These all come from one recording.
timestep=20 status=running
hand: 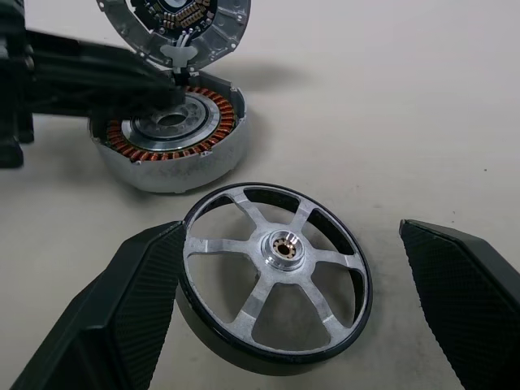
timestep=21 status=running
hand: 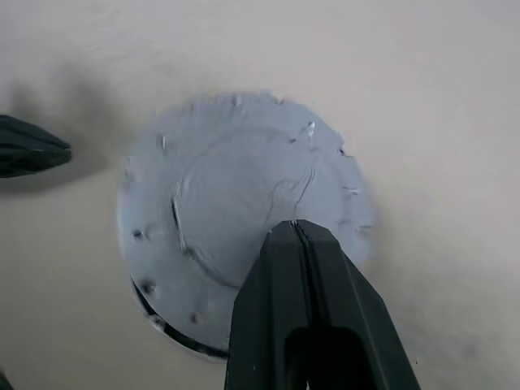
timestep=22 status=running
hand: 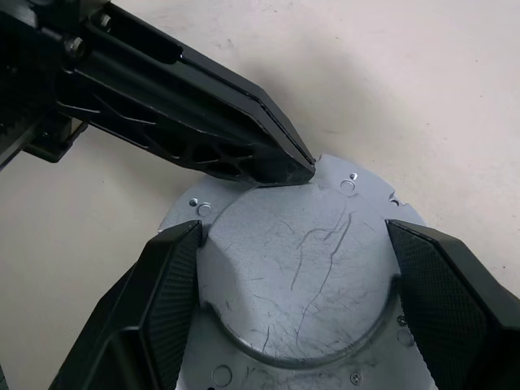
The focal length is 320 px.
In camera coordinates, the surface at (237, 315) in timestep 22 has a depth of 85 millimeters.
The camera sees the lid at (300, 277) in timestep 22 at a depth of 91 millimeters.
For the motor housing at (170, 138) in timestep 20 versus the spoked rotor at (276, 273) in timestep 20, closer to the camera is the spoked rotor.
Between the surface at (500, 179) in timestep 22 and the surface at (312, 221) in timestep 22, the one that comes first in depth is the surface at (312, 221) in timestep 22.
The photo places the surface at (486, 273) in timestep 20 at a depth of 66 millimeters.
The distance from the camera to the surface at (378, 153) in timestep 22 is 158 millimeters.
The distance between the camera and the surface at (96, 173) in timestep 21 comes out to 181 millimeters.
